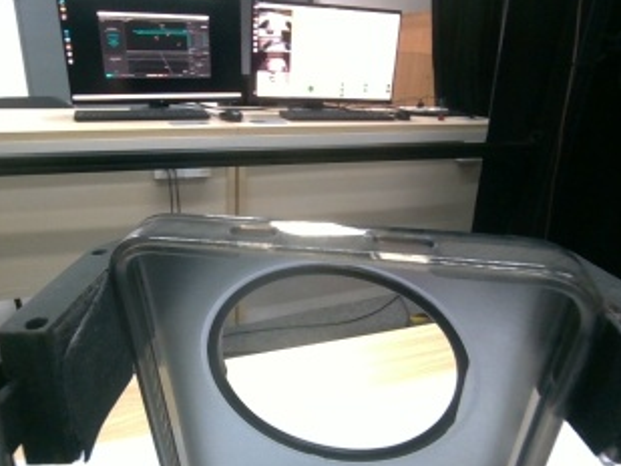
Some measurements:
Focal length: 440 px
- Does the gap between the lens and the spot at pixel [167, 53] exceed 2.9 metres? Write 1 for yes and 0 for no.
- 0
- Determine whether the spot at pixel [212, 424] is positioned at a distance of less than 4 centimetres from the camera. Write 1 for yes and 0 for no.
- 0
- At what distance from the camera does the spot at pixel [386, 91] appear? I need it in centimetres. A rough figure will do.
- approx. 192 centimetres
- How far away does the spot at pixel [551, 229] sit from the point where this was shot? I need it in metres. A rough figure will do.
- approx. 1.50 metres
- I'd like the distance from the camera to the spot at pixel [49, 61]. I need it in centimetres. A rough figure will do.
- approx. 343 centimetres
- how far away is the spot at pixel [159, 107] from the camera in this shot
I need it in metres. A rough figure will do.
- approx. 1.57 metres
